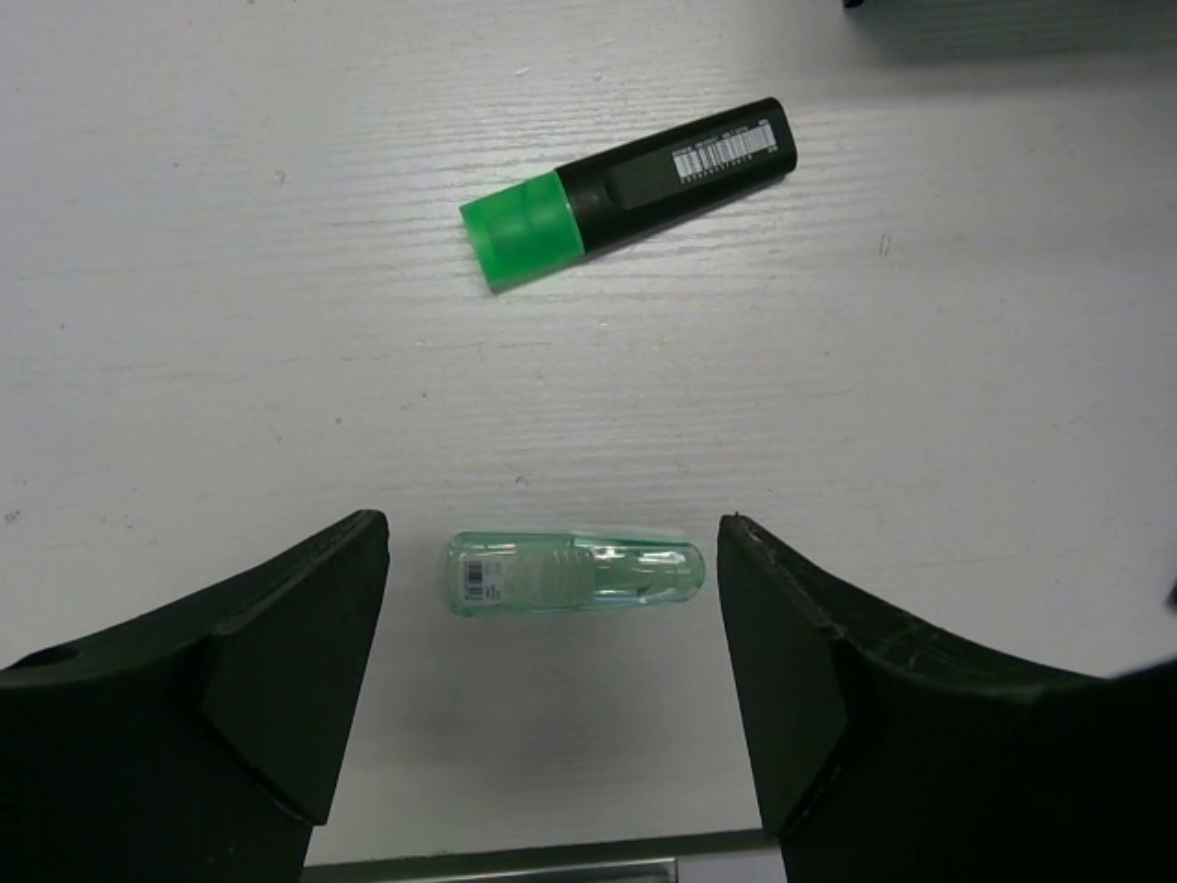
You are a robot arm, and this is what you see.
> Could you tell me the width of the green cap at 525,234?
1.2 in
